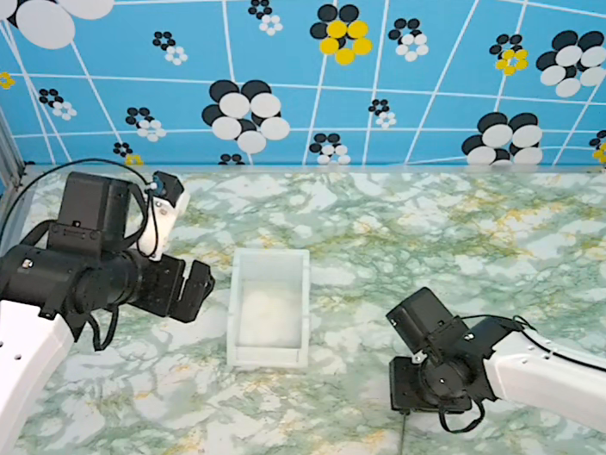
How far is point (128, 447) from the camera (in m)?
0.890
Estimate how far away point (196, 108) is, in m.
1.169
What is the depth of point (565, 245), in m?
1.106
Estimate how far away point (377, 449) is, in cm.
88.7
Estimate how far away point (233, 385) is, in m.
0.949
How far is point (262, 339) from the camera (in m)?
0.996
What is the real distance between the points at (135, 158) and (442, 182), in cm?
60.0
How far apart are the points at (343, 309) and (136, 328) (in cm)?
33.3
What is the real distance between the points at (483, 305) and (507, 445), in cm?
23.2
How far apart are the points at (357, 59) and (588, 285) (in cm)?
54.1
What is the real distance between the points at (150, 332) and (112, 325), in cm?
34.7
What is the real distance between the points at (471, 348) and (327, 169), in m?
0.661
